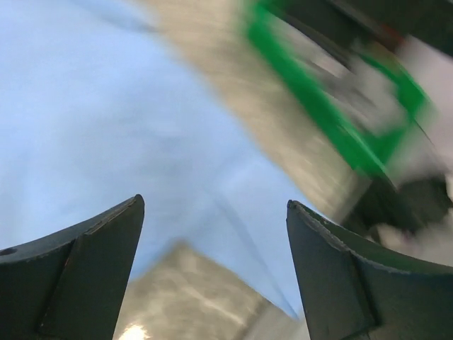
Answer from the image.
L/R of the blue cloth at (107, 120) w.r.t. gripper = left
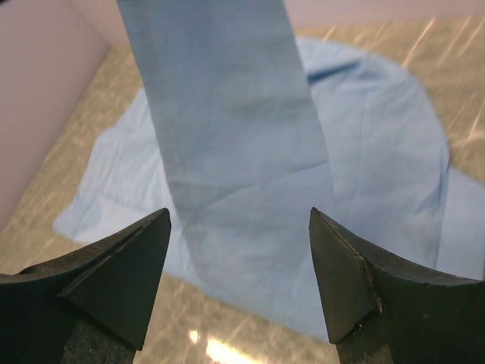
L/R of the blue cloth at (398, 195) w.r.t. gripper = right
